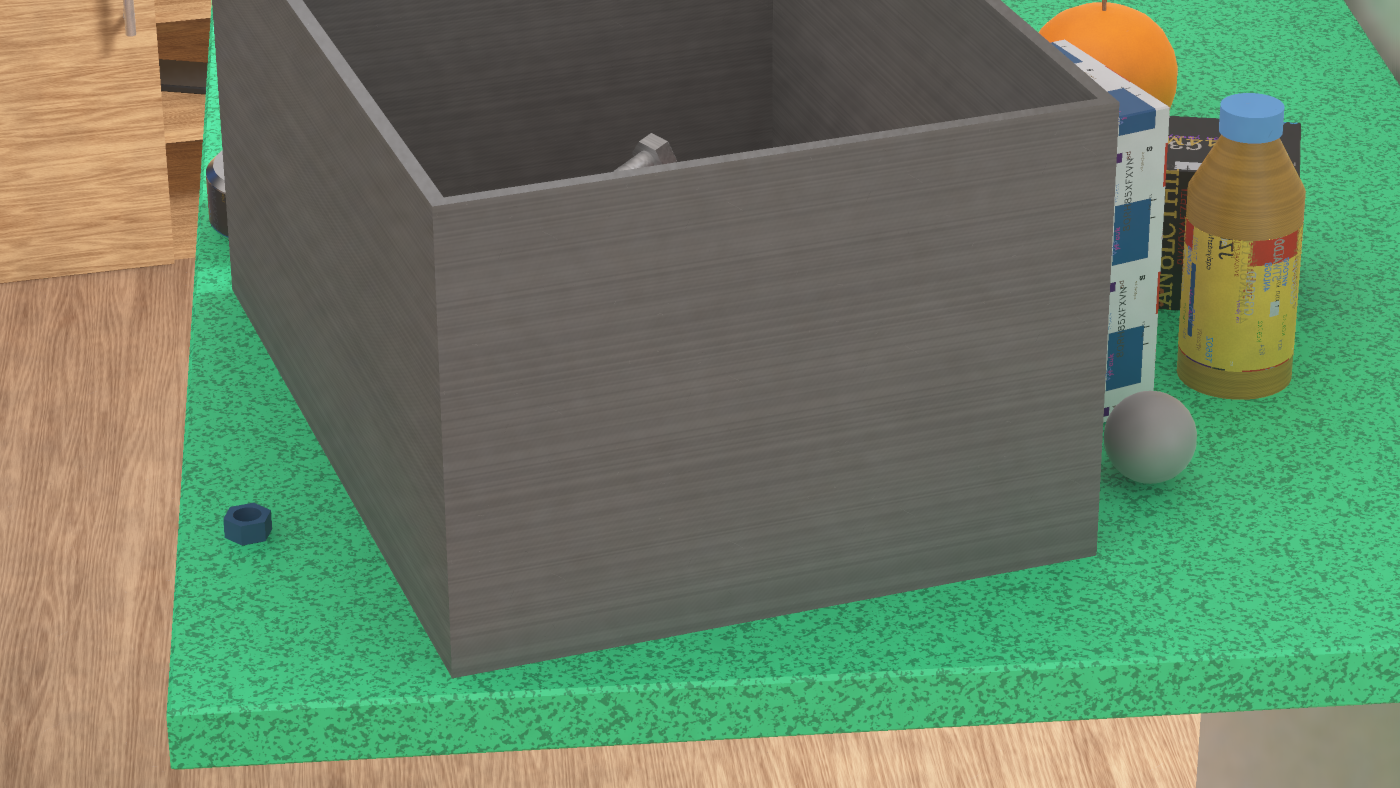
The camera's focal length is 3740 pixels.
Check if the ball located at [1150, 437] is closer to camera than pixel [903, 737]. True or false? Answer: True
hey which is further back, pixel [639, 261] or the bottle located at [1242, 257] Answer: The bottle located at [1242, 257]
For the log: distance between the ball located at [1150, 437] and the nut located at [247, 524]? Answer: Roughly 0.4 metres
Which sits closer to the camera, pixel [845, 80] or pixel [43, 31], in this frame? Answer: Pixel [845, 80]
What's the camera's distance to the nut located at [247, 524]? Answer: Roughly 1.7 metres
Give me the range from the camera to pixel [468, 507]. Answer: Roughly 1.6 metres
